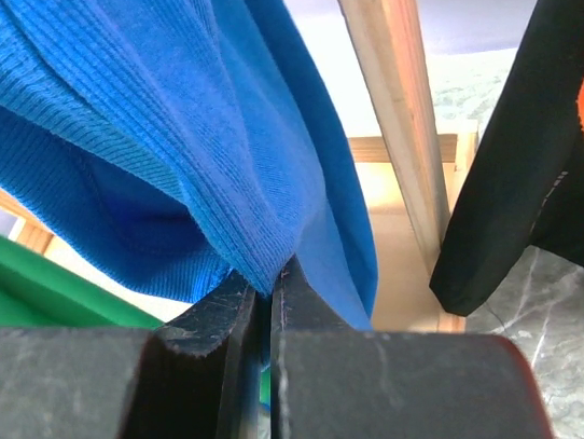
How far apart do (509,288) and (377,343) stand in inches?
14.73

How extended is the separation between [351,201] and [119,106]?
0.145 meters

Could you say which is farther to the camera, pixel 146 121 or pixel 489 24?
pixel 489 24

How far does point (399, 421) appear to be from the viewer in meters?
0.030

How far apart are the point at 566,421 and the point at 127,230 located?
33.1 centimetres

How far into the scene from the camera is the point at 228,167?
0.332ft

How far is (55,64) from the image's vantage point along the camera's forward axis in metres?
0.074

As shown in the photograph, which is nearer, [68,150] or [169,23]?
[169,23]

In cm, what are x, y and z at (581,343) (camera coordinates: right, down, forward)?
(21.9, 9.4, 32.4)

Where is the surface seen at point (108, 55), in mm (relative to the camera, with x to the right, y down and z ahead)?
(-35, -31, 78)

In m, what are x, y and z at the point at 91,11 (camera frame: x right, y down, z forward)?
(-0.037, -0.038, 0.076)

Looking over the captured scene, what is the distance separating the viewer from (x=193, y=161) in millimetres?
91

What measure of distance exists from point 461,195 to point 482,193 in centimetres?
2.1

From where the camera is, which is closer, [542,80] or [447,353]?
[447,353]

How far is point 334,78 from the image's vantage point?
0.555 meters

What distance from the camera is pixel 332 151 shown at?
193 mm

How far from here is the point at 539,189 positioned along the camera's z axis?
228 mm

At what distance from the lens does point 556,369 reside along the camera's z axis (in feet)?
1.057

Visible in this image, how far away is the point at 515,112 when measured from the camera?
21.2 centimetres

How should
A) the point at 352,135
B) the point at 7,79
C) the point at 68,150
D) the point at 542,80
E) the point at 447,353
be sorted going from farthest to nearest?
1. the point at 352,135
2. the point at 542,80
3. the point at 68,150
4. the point at 7,79
5. the point at 447,353

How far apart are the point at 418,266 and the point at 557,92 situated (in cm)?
22.7

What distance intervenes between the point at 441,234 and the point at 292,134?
186 mm

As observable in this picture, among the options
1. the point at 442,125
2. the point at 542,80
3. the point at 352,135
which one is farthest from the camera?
the point at 352,135
